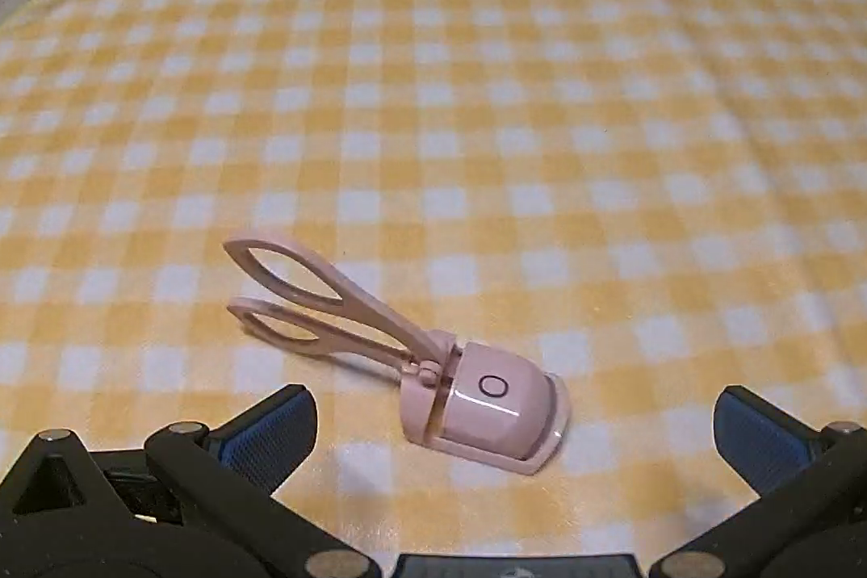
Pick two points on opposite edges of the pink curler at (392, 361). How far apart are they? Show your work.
Actual span: about 10.9 cm
Endpoints: (275, 303), (559, 445)
Span in pixels = sqrt((559 - 275)^2 + (445 - 303)^2) = 318 px
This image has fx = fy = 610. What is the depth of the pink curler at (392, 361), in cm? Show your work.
Distance = focal length * actual span / span in pixels = 610 * 10.9 / 318 = 20.9 cm
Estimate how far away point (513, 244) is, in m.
0.26
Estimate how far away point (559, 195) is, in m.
0.28
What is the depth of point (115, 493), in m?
0.07
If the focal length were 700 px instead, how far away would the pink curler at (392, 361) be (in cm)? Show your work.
Distance = focal length * actual span / span in pixels = 700 * 10.9 / 318 = 24.0 cm
